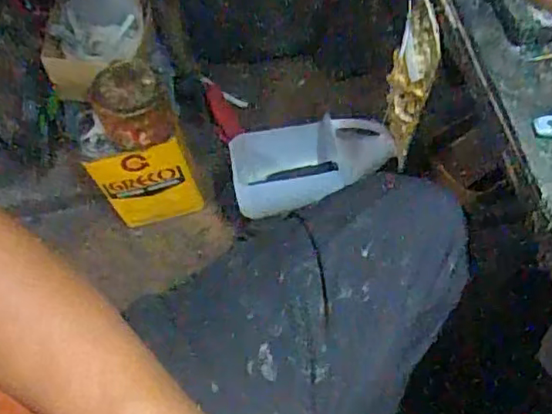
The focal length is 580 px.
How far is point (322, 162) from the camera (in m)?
0.899
